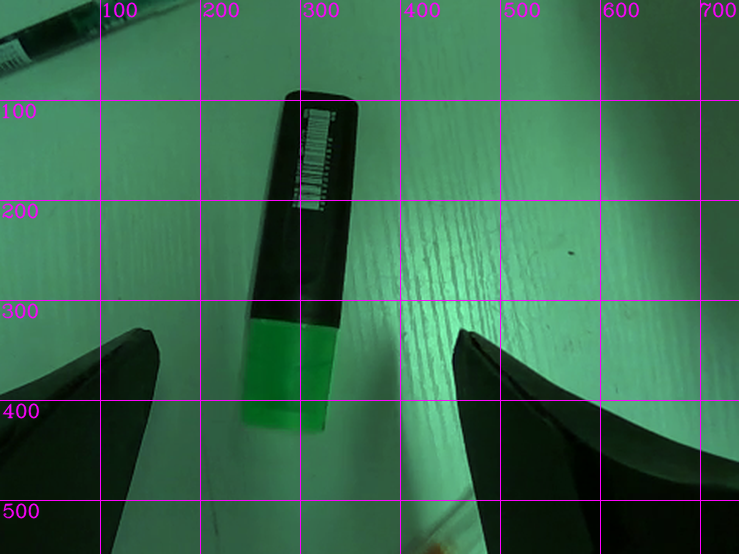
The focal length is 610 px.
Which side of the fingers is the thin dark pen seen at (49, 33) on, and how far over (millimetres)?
84 left

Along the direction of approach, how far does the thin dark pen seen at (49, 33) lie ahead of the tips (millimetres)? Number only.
102

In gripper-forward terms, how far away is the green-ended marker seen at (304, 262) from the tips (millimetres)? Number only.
37

